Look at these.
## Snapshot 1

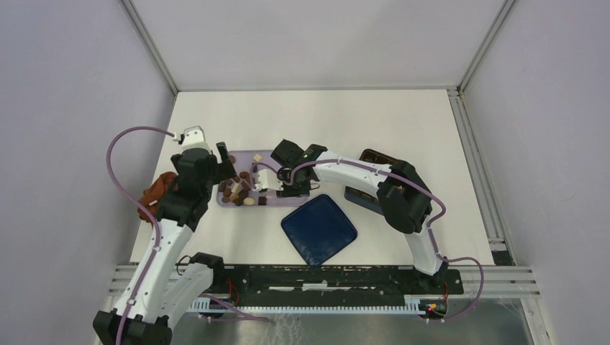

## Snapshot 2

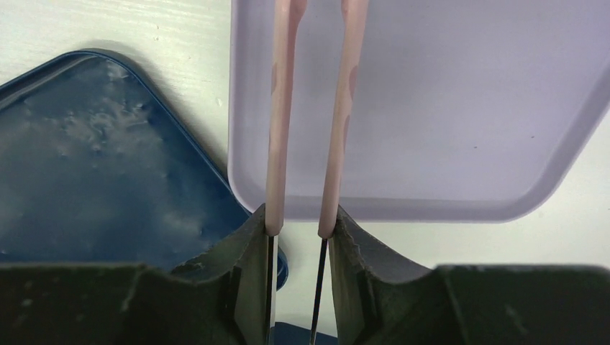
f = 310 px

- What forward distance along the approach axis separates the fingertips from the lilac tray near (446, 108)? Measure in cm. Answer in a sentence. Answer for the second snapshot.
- The lilac tray near (446, 108) lies ahead of the gripper tips, along the gripper axis, by 6.2 cm.
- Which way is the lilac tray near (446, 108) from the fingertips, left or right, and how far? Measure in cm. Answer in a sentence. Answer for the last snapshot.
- The left-right offset of the lilac tray near (446, 108) with respect to the end effector is 8.5 cm right.
